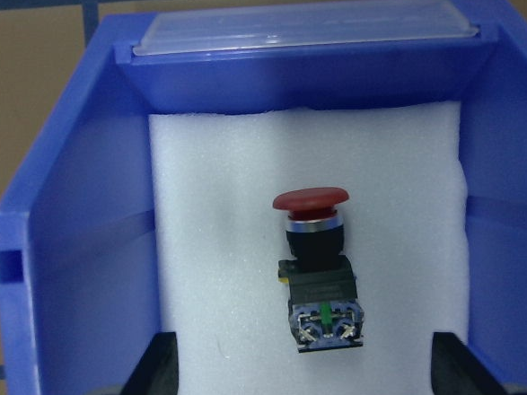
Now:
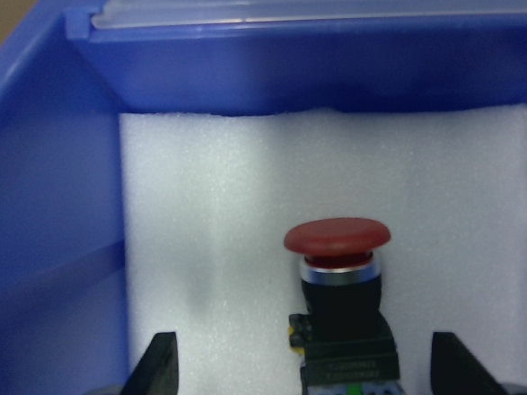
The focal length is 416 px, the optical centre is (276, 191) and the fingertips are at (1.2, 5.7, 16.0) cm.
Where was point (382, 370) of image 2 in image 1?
[344, 292]
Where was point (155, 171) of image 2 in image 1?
[176, 156]
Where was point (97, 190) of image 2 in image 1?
[135, 171]
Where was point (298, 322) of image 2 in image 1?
[285, 264]
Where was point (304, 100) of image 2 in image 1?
[286, 102]
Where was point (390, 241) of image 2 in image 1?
[351, 202]
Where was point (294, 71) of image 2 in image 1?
[277, 82]
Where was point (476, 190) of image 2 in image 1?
[416, 165]
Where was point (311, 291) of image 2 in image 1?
[293, 237]
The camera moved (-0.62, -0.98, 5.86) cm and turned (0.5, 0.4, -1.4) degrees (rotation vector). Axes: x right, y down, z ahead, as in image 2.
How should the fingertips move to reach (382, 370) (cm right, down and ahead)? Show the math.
In image 1: (344, 292)
Lens distortion: small
Corrected for the turn = (344, 292) rotated by (-0.5, -0.4, 1.4) degrees = (339, 297)
Parallax in y = 297 − 370 = -73 px
Pixels from centre = 297 − 191 = 106 px
Depth = (focal length × move down − pixels from centre × move ahead) ÷ parallax = (416 × (-0.98) − 106 × 5.86) ÷ (-73) = (-407.68 − 621.16) ÷ (-73) = -1028.84 ÷ (-73) = 14.1 cm
Right of the camera = (x − centre x) × depth ÷ focal length = (382 − 276) × 14.1 ÷ 416 = 3.6 cm
Down from the camera = (y − centre y) × depth ÷ focal length = (370 − 191) × 14.1 ÷ 416 = 6.1 cm
From the fingertips = (right, down, depth) − fingertips = (3.6, 6.1, 14.1) − (1.2, 5.7, 16.0) = (2.4, 0.4, -1.9) cm
Between the fingers? maybe
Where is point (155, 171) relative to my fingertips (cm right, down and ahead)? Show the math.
In image 1: (176, 156)
Lens distortion: small
Corrected for the turn = (176, 156) rotated by (-0.5, -0.4, 1.4) degrees = (174, 157)
Parallax in x = 174 − 155 = 19 px
Pixels from centre = 174 − 276 = -102 px
Depth = (focal length × move right − pixels from centre × move ahead) ÷ parallax = (416 × (-0.62) − (-102) × 5.86) ÷ 19 = (-257.92 − (-597.72)) ÷ 19 = 339.8 ÷ 19 = 17.9 cm
Right of the camera = (x − centre x) × depth ÷ focal length = (155 − 276) × 17.9 ÷ 416 = -5.2 cm
Down from the camera = (y − centre y) × depth ÷ focal length = (171 − 191) × 17.9 ÷ 416 = -0.9 cm
From the fingertips = (right, down, depth) − fingertips = (-5.2, -0.9, 17.9) − (1.2, 5.7, 16.0) = (-6.4, -6.6, 1.9) cm
Between the fingers? no
